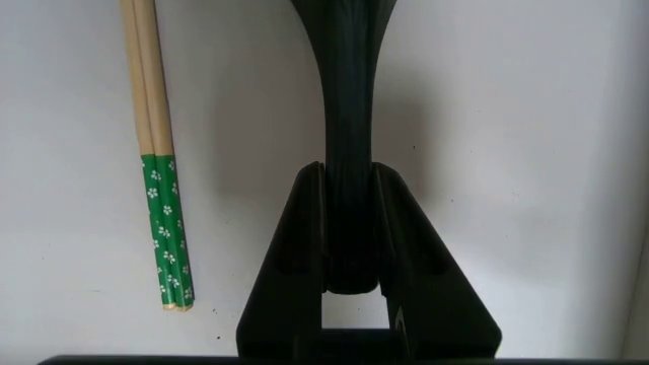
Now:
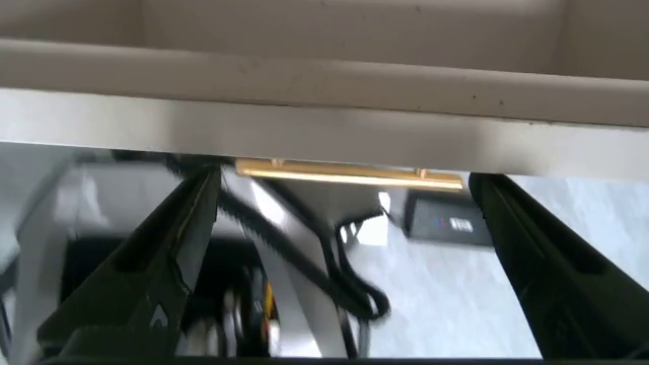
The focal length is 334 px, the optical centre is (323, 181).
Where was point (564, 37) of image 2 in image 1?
out of view
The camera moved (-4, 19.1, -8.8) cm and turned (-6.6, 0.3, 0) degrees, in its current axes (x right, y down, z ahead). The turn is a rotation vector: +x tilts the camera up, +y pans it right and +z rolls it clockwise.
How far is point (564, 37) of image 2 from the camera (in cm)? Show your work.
Same point in image 1: out of view, so can't triangulate
Estimated depth ≈ 24.3 cm
